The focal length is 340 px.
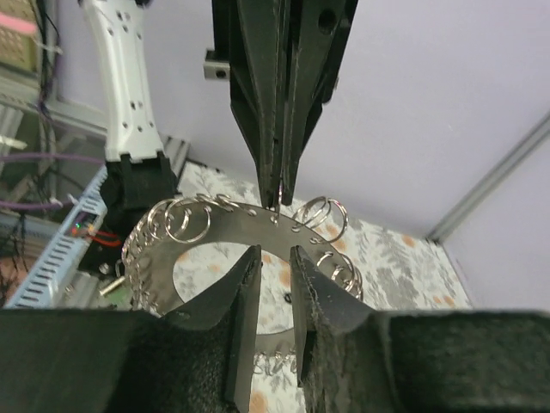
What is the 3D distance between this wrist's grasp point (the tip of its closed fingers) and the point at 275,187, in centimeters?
3.0

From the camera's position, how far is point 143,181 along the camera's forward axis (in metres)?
0.443

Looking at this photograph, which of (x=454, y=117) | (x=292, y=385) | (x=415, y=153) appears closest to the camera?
(x=292, y=385)

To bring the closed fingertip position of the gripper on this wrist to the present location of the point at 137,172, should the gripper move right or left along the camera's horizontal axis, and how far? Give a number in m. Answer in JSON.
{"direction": "left", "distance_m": 0.183}

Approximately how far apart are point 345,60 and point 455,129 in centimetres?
30.6

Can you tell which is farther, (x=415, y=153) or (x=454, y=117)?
(x=415, y=153)

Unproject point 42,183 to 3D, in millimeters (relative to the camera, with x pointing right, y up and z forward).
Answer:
(-385, 44, 544)

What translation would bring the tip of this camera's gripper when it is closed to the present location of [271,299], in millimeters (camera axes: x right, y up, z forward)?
(-9, -129, 407)

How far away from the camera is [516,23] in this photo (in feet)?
2.032

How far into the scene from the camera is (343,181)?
0.850 m

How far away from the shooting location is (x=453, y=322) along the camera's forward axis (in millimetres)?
34

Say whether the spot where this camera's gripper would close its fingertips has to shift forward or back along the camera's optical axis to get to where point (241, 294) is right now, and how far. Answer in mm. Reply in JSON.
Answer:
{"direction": "back", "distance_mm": 56}

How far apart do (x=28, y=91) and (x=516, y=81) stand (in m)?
1.006

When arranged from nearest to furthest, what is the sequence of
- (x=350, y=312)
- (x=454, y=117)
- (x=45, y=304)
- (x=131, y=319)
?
(x=131, y=319), (x=350, y=312), (x=45, y=304), (x=454, y=117)

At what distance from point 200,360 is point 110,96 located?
45.0 cm

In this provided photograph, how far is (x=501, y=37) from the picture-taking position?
634 mm

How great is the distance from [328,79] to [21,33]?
784 millimetres

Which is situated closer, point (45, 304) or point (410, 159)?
point (45, 304)

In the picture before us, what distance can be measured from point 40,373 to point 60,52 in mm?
786

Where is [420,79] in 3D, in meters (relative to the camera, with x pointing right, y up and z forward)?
(0.293, 0.268, 0.686)

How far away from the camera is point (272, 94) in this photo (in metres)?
0.146

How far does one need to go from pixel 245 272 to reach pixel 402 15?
671mm

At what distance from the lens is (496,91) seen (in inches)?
27.65

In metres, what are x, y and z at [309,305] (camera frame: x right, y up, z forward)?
(0.008, -0.024, 0.086)

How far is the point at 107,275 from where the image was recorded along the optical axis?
46.3cm

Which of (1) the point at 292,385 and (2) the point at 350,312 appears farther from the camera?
(1) the point at 292,385

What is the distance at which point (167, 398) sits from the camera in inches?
1.38
